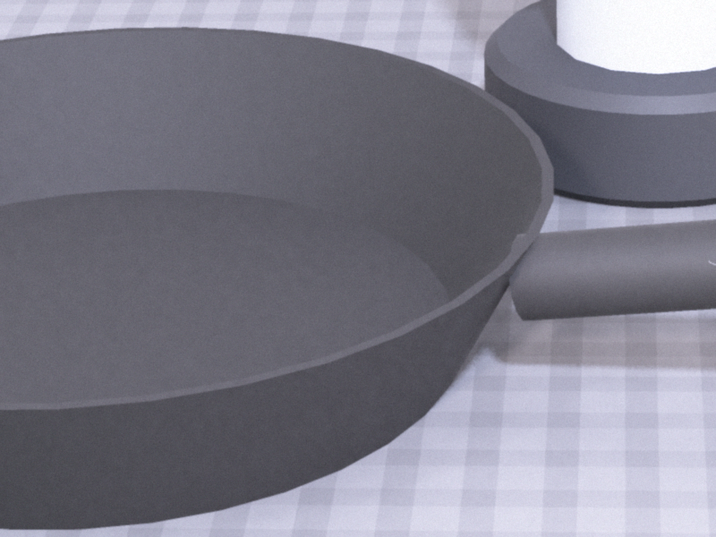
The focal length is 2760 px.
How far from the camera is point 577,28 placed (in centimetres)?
80.9

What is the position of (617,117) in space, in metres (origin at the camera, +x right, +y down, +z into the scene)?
(0.074, -0.043, 0.786)

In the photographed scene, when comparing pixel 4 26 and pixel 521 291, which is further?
pixel 4 26

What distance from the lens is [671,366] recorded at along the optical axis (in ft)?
2.33

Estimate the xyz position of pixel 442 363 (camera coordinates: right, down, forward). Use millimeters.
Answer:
(21, 23, 671)

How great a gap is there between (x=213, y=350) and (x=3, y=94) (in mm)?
137

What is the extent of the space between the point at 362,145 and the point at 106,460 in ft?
0.64

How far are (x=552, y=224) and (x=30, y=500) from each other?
21.3cm

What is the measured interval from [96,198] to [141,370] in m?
0.11

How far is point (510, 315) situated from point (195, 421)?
0.476 ft

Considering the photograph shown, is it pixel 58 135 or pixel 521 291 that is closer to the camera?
pixel 521 291

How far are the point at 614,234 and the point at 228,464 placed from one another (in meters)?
0.11

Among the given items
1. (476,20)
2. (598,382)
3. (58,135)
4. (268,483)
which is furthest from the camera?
(476,20)

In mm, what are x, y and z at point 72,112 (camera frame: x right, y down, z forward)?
(-85, -46, 819)

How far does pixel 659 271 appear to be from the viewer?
26.04 inches

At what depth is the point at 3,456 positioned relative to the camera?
0.62m

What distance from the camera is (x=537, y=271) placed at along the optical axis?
67.3cm

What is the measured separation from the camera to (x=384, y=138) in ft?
2.59

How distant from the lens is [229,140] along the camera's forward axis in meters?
0.81

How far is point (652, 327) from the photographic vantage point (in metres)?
0.73

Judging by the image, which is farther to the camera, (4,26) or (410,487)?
(4,26)

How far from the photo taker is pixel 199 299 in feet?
2.46

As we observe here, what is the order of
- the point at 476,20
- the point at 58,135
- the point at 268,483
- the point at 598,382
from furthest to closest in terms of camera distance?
the point at 476,20, the point at 58,135, the point at 598,382, the point at 268,483
